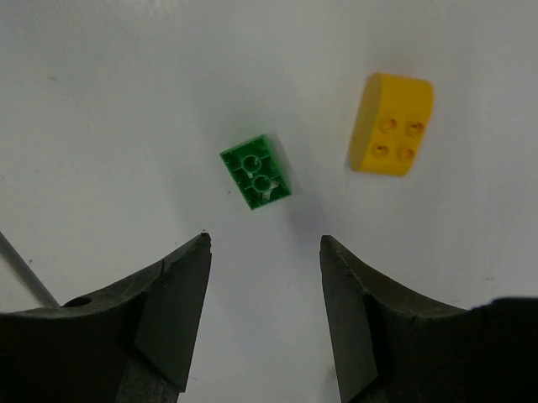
- To help someone find the green brick at x=256, y=171, should I tell them to look left of the yellow brick at x=392, y=124 in the image?
- Yes
- If the yellow brick at x=392, y=124 and the green brick at x=256, y=171 traded places in a tray, with the yellow brick at x=392, y=124 moving to where the green brick at x=256, y=171 is, which way in the image would the yellow brick at x=392, y=124 move, left or right?
- Left
